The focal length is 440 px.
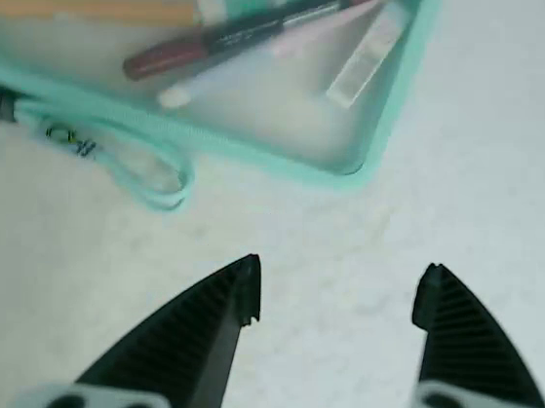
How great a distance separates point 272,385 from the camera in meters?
0.277

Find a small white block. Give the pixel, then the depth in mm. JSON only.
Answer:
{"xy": [365, 61], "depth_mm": 247}

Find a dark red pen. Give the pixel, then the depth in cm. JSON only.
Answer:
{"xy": [252, 29], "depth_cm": 23.3}

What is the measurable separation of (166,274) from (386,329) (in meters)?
0.143

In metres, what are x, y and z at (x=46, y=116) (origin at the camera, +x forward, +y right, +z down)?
(0.226, -0.116, -0.045)

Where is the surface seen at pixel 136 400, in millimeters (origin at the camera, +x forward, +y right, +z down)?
(75, -23, 33)

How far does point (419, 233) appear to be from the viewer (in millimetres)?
275

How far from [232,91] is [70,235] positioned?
11.6 centimetres

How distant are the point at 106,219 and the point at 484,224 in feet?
0.741

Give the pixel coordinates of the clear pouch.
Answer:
[252,100]

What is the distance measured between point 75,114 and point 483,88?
0.227m

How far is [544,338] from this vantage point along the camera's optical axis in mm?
307

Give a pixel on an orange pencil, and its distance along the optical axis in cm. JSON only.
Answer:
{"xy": [77, 9], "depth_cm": 22.1}

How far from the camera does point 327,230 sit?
0.263 m

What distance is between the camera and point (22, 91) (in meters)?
0.222

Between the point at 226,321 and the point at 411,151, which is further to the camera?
the point at 411,151

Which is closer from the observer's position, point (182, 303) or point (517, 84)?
point (182, 303)

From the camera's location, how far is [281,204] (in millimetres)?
256

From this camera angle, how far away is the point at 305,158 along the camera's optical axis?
0.828 ft

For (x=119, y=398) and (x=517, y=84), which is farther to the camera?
(x=517, y=84)

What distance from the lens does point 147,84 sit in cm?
23.5
